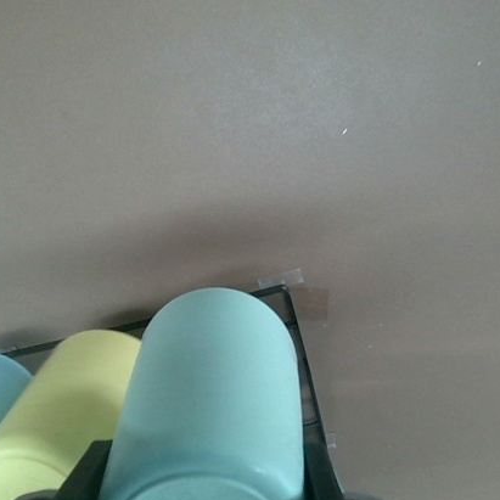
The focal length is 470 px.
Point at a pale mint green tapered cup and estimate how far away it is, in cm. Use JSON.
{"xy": [203, 499], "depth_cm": 12.1}
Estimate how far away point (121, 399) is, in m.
0.219
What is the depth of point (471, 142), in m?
0.301
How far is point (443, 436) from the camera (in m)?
0.358
